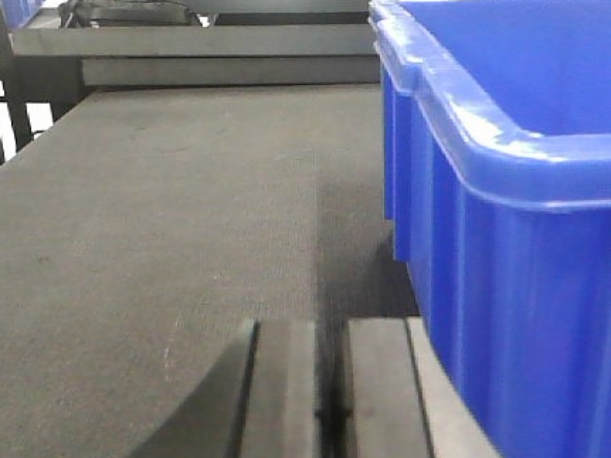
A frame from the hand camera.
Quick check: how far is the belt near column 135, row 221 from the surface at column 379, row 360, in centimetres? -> Roughly 50.8 centimetres.
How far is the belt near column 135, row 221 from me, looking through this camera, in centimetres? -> It's about 58.0 centimetres away.
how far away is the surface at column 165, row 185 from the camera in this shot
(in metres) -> Roughly 0.655 metres from the viewpoint.
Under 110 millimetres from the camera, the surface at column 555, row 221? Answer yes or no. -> no
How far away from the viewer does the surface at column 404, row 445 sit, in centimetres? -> Estimated at 8.0 centimetres.
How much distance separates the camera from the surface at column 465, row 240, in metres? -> Approximately 0.235 metres.
